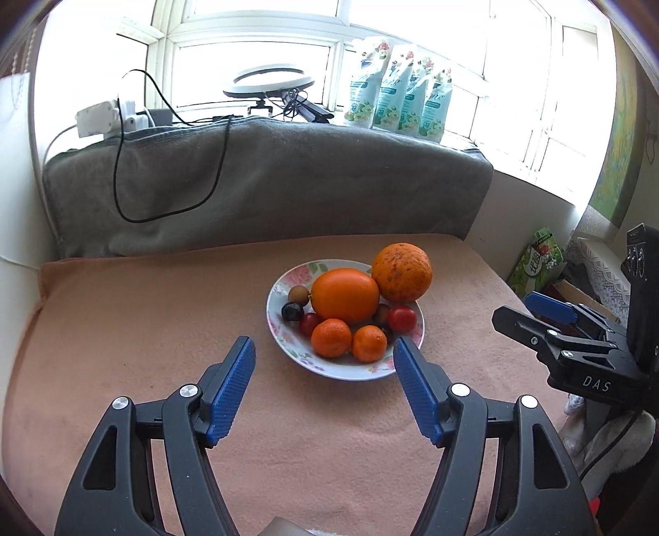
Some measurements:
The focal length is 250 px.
### How far back from the lens is the spot at (111, 244)? A rough figure will do.
Relative to the camera, the spot at (111, 244) sits at a depth of 30 centimeters.

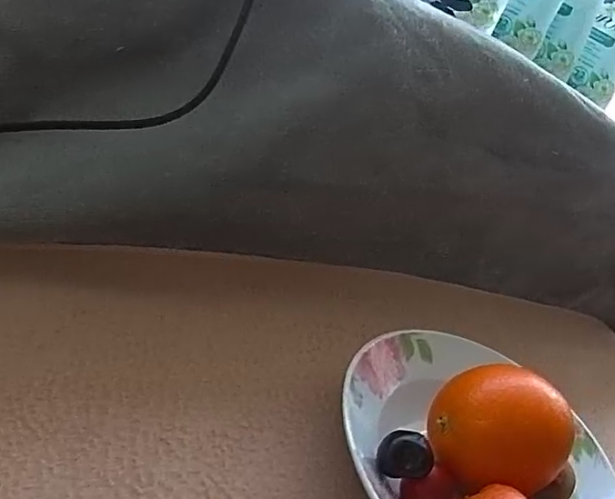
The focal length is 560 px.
### How far back from the lens is the spot at (529, 355)? A rough figure will do.
Relative to the camera, the spot at (529, 355) sits at a depth of 39 centimeters.

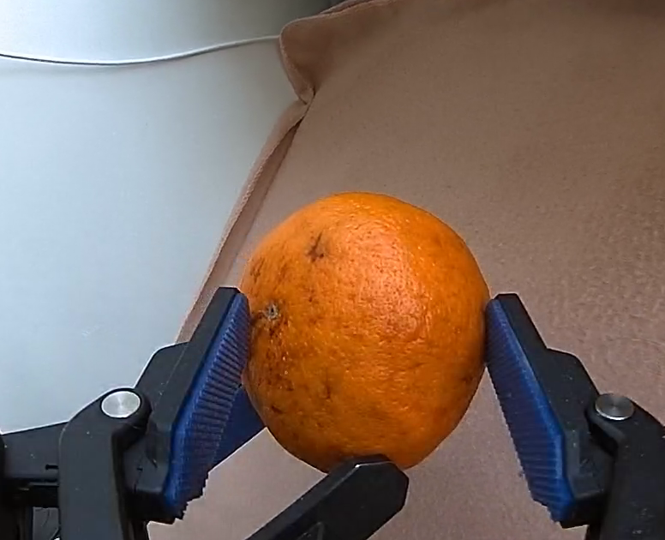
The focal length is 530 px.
### How far back from the lens is the spot at (226, 279)? A rough figure will do.
Relative to the camera, the spot at (226, 279) sits at a depth of 38 centimeters.

